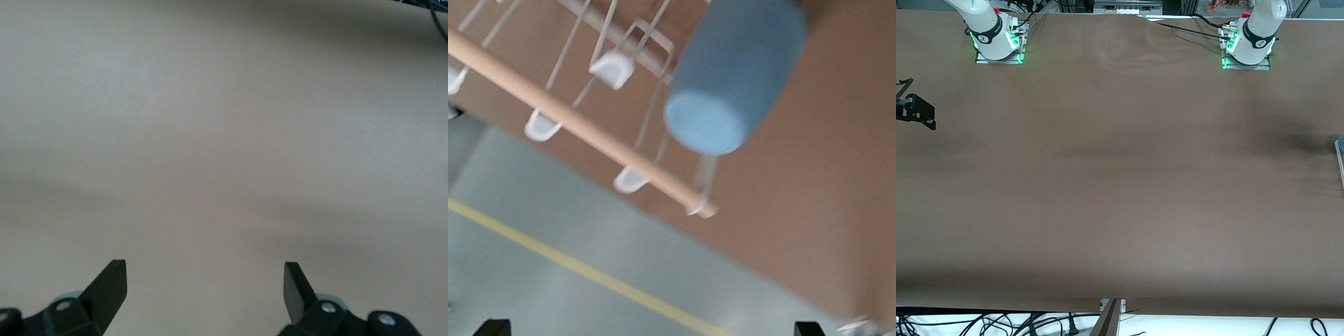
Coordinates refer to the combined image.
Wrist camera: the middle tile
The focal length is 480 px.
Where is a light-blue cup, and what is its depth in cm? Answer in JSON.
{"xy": [732, 69], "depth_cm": 29.9}
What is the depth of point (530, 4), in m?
0.455
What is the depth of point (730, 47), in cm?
31.0
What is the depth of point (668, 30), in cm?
43.8
